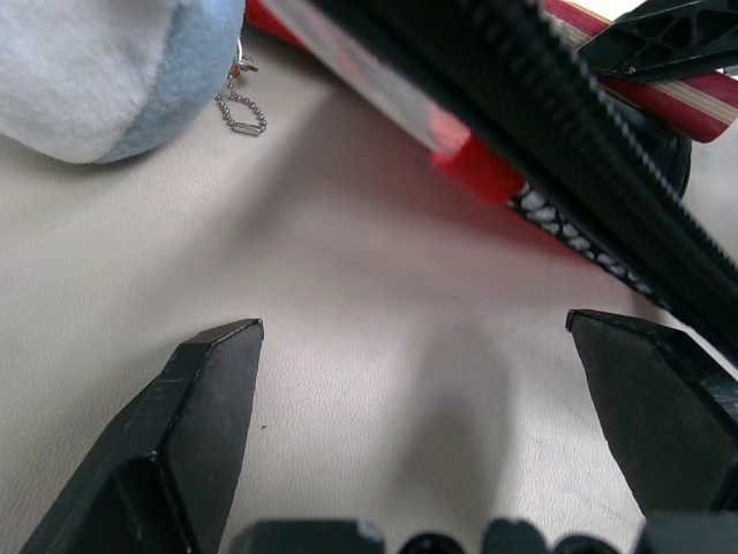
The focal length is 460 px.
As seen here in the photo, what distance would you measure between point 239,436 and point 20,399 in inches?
1.88

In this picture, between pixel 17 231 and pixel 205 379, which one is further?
pixel 17 231

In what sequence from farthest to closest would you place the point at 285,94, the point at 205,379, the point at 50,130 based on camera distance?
the point at 285,94, the point at 50,130, the point at 205,379

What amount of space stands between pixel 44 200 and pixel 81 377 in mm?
51

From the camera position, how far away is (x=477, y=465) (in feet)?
0.337

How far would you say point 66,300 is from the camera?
0.103 m

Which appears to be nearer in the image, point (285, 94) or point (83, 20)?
point (83, 20)

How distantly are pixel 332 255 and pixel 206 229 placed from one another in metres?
0.034

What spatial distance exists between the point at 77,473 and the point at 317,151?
11.1cm

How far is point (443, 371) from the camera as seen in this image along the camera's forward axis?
4.47 inches

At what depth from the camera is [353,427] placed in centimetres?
10.2

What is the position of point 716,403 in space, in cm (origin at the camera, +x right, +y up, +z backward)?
(4.8, -1.7, -6.2)

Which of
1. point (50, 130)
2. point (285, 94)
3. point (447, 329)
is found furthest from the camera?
point (285, 94)

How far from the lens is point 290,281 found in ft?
0.387

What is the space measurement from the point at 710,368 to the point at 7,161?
16.5 centimetres

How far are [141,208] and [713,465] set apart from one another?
13.1cm

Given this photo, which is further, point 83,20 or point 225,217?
point 225,217

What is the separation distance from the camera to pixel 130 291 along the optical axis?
108mm

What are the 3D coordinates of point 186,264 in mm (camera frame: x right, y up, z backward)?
(-46, 4, -114)

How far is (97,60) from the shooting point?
0.088 m

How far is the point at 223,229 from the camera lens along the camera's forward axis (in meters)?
0.122

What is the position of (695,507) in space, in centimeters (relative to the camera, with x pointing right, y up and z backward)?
(4.7, -3.3, -6.5)

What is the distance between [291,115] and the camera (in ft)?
0.492
